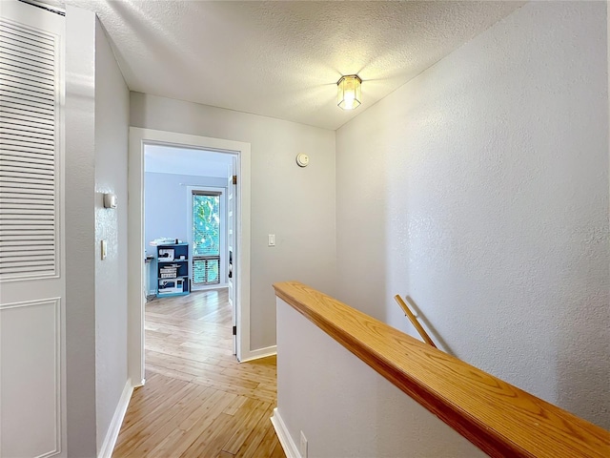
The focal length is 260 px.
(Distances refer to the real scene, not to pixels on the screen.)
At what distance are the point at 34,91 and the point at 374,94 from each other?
2144 mm

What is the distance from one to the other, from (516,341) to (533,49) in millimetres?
1461

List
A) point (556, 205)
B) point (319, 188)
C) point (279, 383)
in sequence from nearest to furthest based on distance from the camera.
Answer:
point (556, 205)
point (279, 383)
point (319, 188)

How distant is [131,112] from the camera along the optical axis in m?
2.07

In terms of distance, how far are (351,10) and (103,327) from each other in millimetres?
2169

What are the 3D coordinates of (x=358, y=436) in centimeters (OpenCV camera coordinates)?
(18, 70, 86)

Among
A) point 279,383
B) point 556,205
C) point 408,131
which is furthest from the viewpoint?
point 408,131

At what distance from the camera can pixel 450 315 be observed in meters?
1.65

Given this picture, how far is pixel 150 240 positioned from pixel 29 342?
421 centimetres

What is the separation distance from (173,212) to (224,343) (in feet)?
10.8

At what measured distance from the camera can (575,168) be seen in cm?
112

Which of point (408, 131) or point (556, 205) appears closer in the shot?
point (556, 205)

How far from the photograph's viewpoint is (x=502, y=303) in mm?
1380

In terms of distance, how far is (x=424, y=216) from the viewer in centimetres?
185

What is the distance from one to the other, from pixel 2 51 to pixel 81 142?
47 centimetres

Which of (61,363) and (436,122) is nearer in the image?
(61,363)

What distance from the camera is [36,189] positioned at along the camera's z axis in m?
1.21

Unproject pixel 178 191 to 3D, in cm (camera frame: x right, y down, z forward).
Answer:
(-257, -77, 520)

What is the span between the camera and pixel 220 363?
2.47 m

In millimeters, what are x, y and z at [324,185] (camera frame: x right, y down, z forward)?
(220, -488, 2877)

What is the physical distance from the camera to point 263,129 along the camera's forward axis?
8.38 feet

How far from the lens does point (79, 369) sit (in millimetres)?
1258

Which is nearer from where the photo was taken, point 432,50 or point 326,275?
point 432,50
